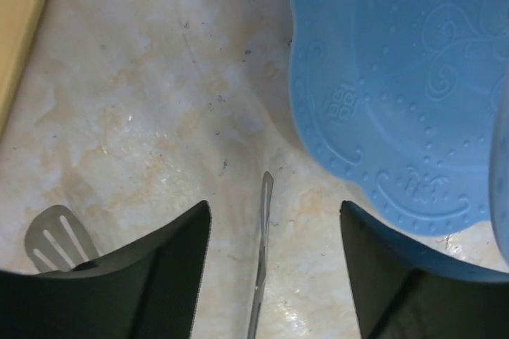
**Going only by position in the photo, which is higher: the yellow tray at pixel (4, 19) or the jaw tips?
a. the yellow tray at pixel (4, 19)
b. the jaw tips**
a

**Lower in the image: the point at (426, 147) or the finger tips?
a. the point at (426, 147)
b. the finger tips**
b

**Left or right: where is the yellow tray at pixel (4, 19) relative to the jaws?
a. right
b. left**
b

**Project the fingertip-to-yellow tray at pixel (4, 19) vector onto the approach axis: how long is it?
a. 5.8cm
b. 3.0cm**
a

